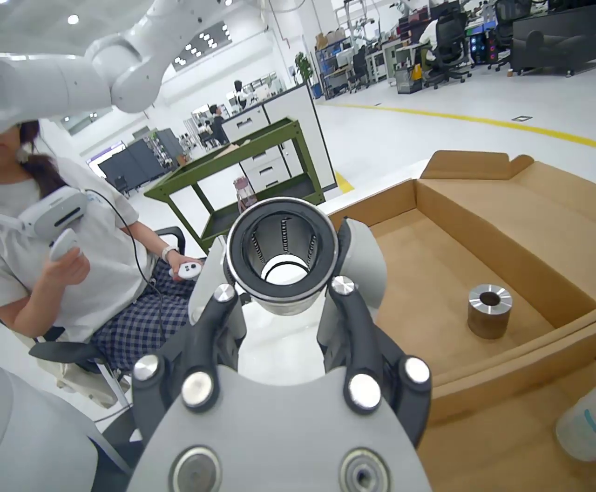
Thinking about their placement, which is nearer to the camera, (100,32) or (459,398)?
(459,398)

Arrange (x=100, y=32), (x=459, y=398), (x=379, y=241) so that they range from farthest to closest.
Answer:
1. (x=100, y=32)
2. (x=379, y=241)
3. (x=459, y=398)

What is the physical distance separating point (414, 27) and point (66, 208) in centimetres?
521.9

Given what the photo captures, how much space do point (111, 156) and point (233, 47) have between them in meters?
3.64

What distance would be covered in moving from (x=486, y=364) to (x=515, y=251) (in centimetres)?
14.6

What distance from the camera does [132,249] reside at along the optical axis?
0.64 m

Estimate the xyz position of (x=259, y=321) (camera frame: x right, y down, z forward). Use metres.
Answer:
(-0.046, 0.130, 0.340)

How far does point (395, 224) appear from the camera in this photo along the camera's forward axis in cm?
42.7

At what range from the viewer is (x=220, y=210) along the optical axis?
1.39 meters

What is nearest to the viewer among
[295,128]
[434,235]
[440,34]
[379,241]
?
[434,235]

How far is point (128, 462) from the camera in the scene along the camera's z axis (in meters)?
0.55

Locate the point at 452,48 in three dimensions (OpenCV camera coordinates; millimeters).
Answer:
(2507, -2847, 3083)

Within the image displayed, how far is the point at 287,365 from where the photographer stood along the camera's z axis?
0.32 metres

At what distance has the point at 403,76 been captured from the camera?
3.74 meters

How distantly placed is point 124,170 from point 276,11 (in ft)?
15.94

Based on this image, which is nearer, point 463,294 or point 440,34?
point 463,294

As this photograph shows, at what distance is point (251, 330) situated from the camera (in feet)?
1.13

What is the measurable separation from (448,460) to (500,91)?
12.120ft

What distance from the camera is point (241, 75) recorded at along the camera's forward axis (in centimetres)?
519.6

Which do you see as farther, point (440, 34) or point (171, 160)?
point (171, 160)

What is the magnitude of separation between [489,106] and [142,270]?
10.713ft

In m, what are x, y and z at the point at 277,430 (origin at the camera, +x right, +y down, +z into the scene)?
(-0.003, 0.046, 0.050)

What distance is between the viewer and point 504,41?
111.71 inches
